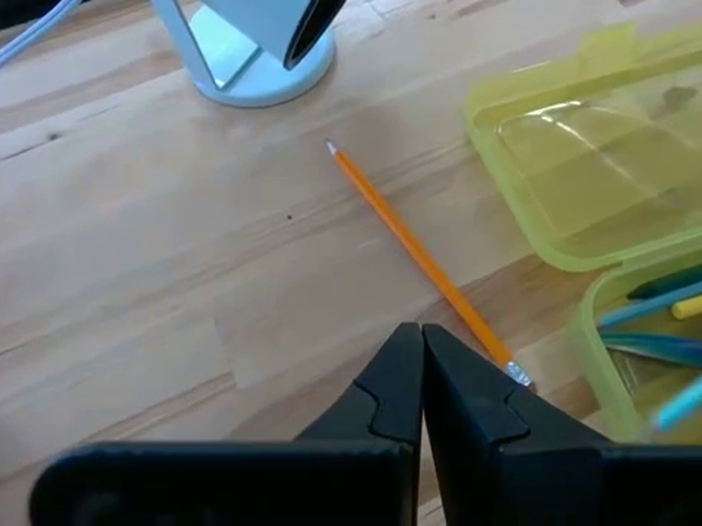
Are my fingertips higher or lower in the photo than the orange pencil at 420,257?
Lower
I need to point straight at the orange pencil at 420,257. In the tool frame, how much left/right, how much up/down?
0.01 m right, 0.03 m down
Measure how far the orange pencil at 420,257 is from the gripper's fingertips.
About 0.16 m
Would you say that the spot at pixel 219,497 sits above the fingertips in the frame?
No
